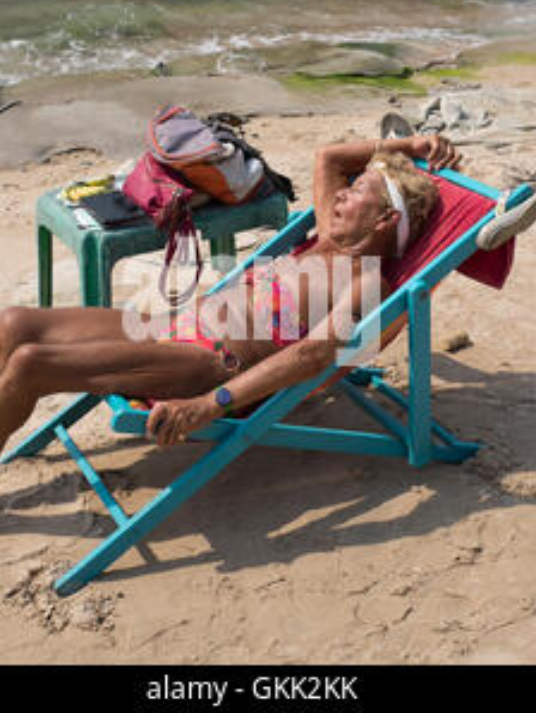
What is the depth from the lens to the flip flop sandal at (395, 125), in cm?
394.3
